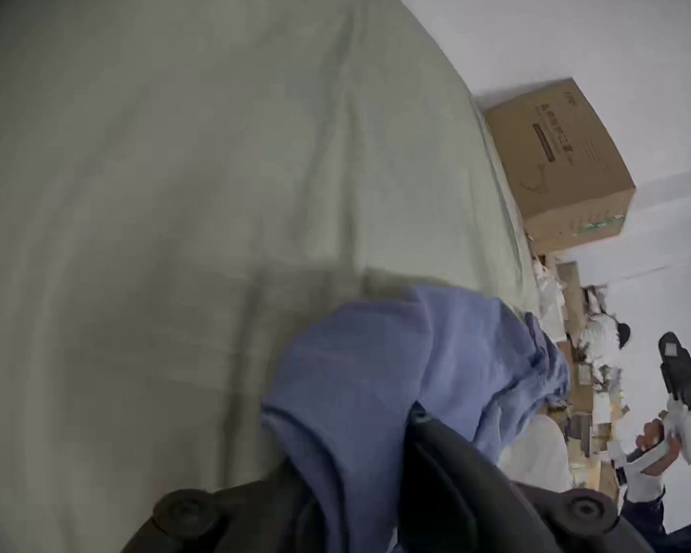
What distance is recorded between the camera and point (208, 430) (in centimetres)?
8.0

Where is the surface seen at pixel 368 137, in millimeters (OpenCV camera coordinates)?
(15, -108, 199)

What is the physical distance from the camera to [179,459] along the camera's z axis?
0.226 feet

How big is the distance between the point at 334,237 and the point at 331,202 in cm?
2.1

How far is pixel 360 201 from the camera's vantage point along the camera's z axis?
0.173 m

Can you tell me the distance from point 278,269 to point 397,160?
0.540ft

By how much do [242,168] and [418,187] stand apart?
0.587 feet

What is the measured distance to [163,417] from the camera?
71mm

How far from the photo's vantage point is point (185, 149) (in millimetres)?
95

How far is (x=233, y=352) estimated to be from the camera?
0.095 metres

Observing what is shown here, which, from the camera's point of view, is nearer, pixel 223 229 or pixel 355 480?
pixel 355 480

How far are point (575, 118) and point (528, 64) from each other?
0.304 m

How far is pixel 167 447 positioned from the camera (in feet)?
0.223

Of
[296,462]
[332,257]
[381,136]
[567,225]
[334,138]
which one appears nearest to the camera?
[296,462]

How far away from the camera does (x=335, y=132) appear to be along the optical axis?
170mm

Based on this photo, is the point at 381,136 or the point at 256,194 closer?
the point at 256,194

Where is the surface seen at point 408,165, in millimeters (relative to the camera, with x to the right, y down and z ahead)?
(56, -105, 242)

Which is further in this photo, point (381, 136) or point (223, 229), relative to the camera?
point (381, 136)

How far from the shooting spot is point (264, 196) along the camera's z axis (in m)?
0.121

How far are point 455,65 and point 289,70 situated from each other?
1097mm

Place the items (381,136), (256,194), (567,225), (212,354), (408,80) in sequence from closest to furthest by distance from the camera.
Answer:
(212,354)
(256,194)
(381,136)
(408,80)
(567,225)

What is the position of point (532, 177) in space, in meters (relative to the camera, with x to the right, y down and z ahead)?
(0.717, -0.404, 0.873)
